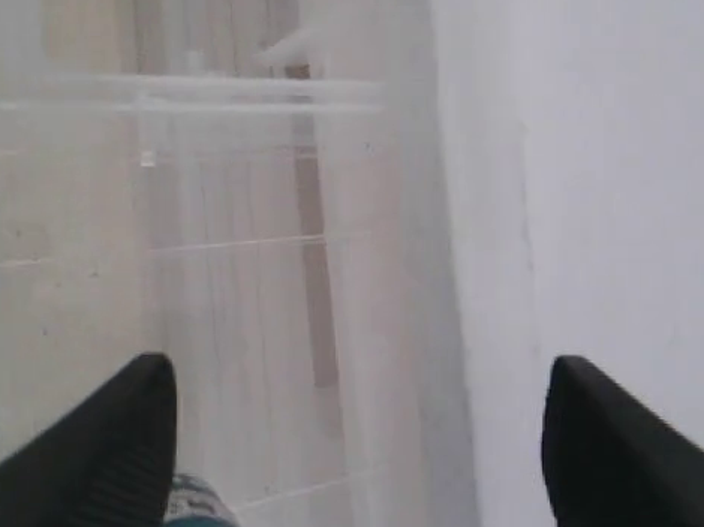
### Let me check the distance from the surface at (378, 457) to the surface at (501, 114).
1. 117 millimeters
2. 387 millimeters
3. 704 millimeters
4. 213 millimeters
1

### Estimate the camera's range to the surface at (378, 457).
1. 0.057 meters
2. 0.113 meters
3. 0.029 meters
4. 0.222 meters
4

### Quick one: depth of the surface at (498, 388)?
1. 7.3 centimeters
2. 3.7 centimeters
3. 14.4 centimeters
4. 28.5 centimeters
3

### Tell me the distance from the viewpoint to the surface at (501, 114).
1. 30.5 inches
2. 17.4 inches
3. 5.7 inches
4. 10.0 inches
3

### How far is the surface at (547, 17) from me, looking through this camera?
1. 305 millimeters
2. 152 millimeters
2

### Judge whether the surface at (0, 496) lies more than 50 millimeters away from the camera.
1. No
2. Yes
2

